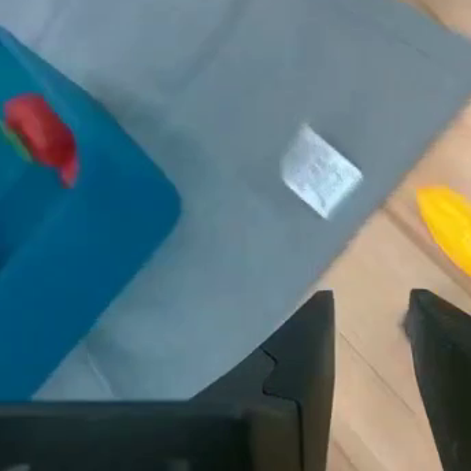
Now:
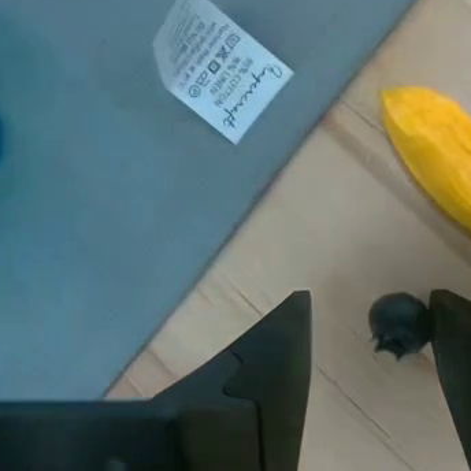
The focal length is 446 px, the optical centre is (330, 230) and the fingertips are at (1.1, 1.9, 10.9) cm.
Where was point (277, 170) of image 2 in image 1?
[352, 235]
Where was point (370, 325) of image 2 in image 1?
[407, 338]
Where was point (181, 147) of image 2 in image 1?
[291, 219]
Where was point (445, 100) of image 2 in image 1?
[456, 194]
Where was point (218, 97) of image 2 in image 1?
[316, 189]
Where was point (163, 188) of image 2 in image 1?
[278, 245]
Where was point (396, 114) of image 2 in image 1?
[426, 203]
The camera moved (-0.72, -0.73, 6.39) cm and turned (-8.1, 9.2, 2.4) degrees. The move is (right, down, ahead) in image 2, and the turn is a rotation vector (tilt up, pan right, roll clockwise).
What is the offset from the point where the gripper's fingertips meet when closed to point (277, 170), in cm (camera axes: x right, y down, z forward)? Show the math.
In image 1: (352, 235)
Lens distortion: small
Without the rotation = (352, 235) rotated by (8.1, -9.2, -2.4) degrees = (279, 172)
Shift in x = 279 - 277 = 2 px, too small to triangulate
Depth by eye ~ 11.7 cm
Right of the camera = (x - centre x) * depth / focal length = (277 - 330) * 11.7 / 446 = -1.4 cm
Down from the camera = (y - centre y) * depth / focal length = (170 - 230) * 11.7 / 446 = -1.6 cm
From the fingertips = (right, down, depth) - fingertips = (-1.4, -1.6, 11.7) - (1.1, 1.9, 10.9) = (-2.5, -3.5, 0.8) cm
If I closed now, would that point be between the fingertips? no
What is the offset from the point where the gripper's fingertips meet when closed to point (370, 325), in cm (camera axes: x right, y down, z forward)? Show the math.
In image 1: (407, 338)
Lens distortion: small
Without the rotation = (407, 338) rotated by (8.1, -9.2, -2.4) degrees = (337, 270)
Shift in y = 270 - 325 = -55 px
Pixels from centre = 270 - 230 = 40 px
Depth = (focal length * move down - pixels from centre * move ahead) / shift = (446 * (-0.73) - 40 * 6.39) / (-55) = (-325.58 - 255.6) / (-55) = -581.18 / (-55) = 10.6 cm
Right of the camera = (x - centre x) * depth / focal length = (370 - 330) * 10.6 / 446 = 1.0 cm
Down from the camera = (y - centre y) * depth / focal length = (325 - 230) * 10.6 / 446 = 2.3 cm
From the fingertips = (right, down, depth) - fingertips = (1.0, 2.3, 10.6) - (1.1, 1.9, 10.9) = (-0.1, 0.4, -0.3) cm
If I closed now, would that point be between the fingertips? yes
